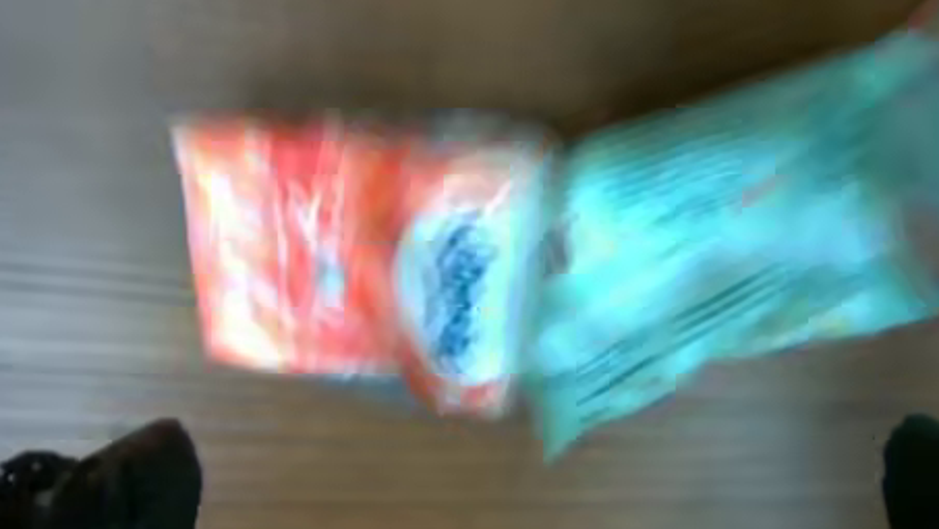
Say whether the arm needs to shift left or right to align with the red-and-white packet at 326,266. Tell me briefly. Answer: Looks like left.
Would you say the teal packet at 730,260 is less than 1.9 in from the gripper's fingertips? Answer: No.
